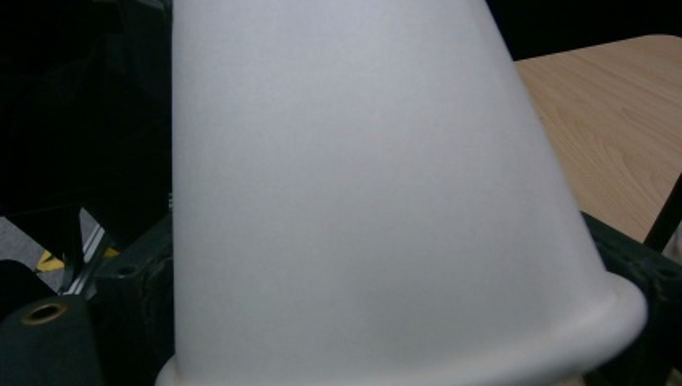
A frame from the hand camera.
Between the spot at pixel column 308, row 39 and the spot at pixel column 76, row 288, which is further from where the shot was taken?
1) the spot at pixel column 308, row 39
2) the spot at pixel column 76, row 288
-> 2) the spot at pixel column 76, row 288
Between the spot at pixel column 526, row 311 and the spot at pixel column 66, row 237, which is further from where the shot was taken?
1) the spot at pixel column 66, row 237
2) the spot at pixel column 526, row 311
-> 1) the spot at pixel column 66, row 237
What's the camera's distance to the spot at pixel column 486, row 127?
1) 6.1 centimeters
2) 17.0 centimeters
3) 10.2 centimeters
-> 1) 6.1 centimeters
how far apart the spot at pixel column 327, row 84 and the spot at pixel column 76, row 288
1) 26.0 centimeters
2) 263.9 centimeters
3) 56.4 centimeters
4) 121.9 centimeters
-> 4) 121.9 centimeters
